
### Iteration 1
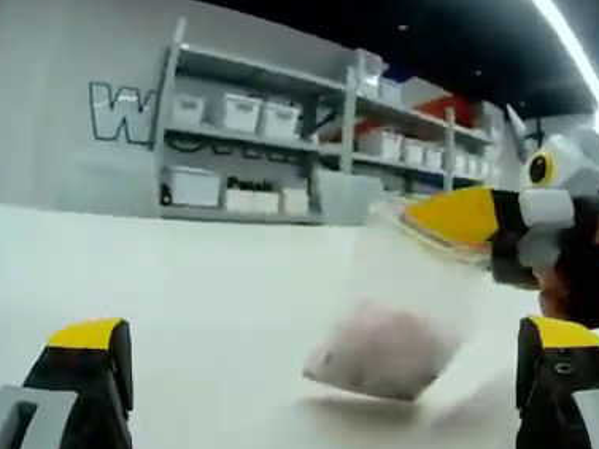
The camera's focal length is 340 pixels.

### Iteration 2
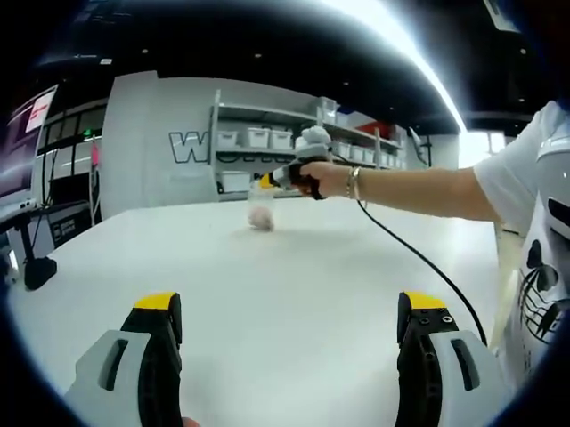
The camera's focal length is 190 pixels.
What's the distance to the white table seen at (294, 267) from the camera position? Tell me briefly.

0.9 ft or so.

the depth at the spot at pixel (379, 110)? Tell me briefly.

The depth is 13.8 ft.

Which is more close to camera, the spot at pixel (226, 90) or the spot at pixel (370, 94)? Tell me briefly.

That's the spot at pixel (226, 90).

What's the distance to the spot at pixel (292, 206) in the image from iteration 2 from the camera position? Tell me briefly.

Estimated at 3.1 ft.

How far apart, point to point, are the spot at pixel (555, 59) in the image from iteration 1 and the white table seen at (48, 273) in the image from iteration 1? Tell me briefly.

Roughly 18.4 ft in a straight line.

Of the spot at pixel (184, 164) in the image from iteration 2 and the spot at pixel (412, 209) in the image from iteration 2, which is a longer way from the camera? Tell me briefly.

The spot at pixel (184, 164) in the image from iteration 2 is further away.

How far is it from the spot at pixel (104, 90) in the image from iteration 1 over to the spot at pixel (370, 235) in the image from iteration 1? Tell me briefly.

Somewhere around 11.5 ft.

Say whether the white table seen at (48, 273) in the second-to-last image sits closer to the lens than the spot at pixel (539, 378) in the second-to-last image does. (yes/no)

No

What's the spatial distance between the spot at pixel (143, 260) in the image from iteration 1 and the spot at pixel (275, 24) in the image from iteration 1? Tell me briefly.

roughly 12.9 ft

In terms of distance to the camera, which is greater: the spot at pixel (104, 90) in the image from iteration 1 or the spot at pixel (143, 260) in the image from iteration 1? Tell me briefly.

The spot at pixel (104, 90) in the image from iteration 1 is farther.

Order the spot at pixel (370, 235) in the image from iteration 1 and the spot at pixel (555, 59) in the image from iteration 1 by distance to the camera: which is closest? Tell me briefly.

That's the spot at pixel (370, 235) in the image from iteration 1.

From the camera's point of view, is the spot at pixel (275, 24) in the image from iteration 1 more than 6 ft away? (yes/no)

Yes

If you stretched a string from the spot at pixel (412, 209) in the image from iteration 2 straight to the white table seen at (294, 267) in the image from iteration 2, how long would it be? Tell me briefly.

Just about 0.7 ft.

